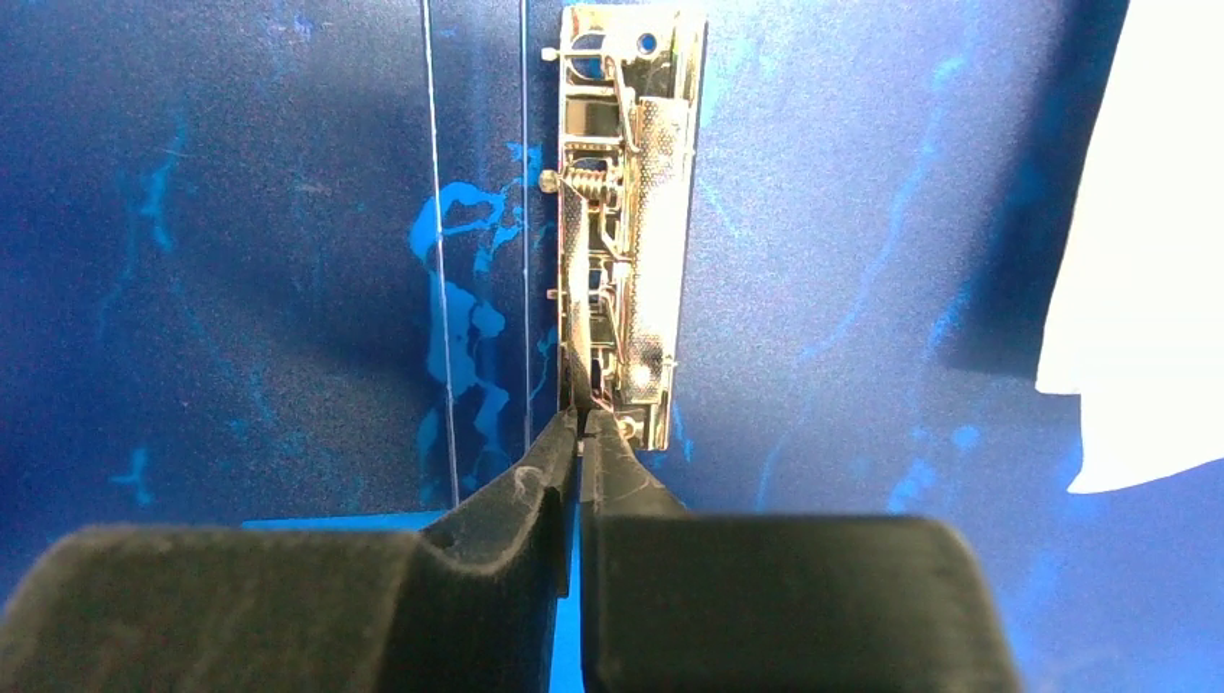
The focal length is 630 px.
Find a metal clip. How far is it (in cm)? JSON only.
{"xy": [631, 54], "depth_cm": 12.3}
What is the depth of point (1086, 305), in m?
0.158
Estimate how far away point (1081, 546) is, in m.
0.199
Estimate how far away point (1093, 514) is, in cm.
19.4
